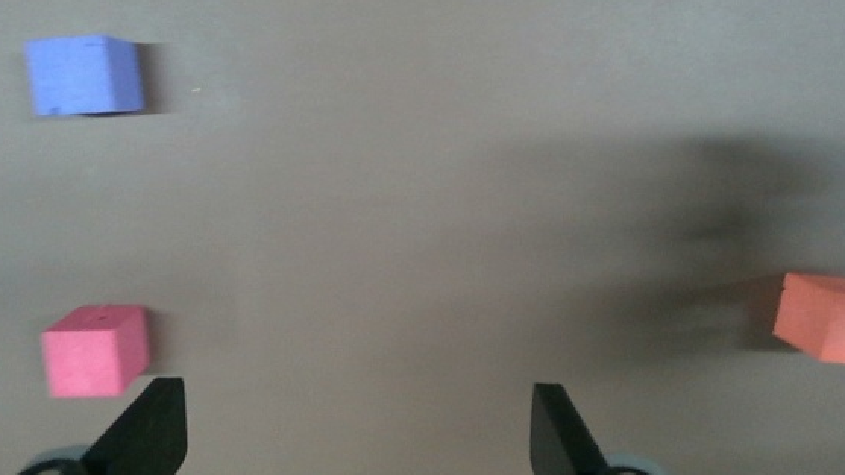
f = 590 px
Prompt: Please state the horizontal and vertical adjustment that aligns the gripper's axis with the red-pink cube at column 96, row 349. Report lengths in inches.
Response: 9.6 in left and 3.9 in down.

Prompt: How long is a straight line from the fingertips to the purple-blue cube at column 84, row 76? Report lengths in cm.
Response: 40.1 cm.

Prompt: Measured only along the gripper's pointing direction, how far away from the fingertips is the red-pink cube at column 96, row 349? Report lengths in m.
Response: 0.320 m.

